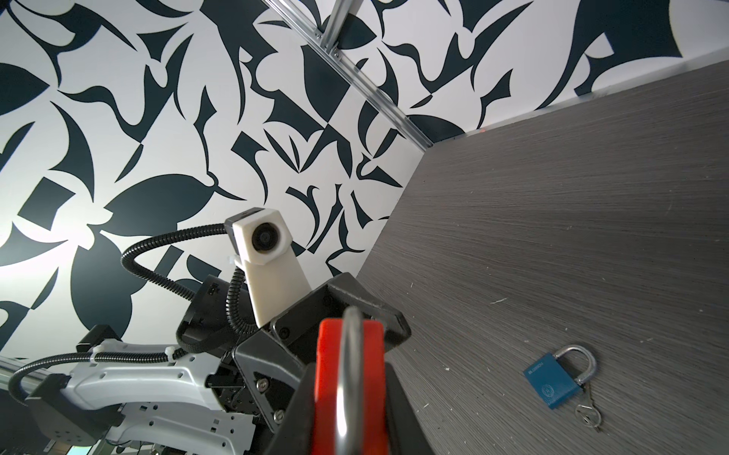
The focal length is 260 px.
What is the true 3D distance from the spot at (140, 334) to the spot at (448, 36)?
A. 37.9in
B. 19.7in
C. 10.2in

A

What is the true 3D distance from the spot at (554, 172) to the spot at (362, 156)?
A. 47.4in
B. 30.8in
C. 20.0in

C

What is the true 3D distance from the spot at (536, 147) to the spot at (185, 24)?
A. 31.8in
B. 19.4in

A

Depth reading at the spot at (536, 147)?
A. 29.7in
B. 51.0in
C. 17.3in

C

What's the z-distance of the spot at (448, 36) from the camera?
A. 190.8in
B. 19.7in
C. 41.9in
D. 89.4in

B

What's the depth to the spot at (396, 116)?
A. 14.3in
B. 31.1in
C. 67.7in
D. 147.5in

B

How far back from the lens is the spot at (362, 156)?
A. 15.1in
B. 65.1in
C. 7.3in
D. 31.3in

D

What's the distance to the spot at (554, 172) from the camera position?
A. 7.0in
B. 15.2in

B

